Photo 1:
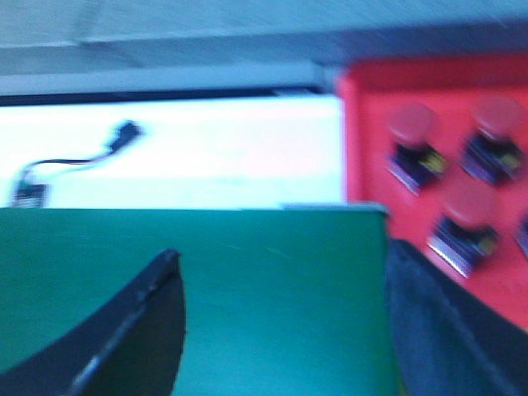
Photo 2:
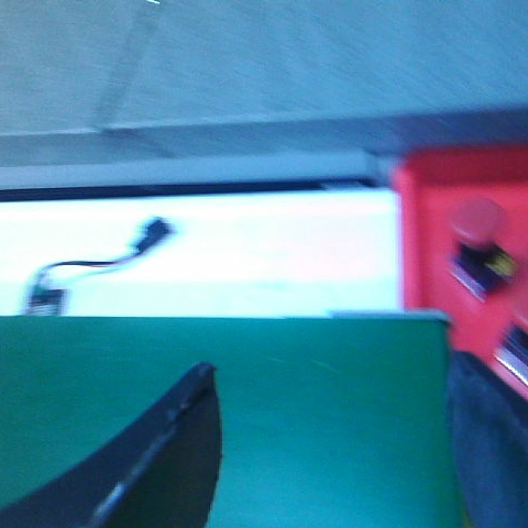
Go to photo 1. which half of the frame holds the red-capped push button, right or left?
Right.
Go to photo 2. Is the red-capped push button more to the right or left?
Right.
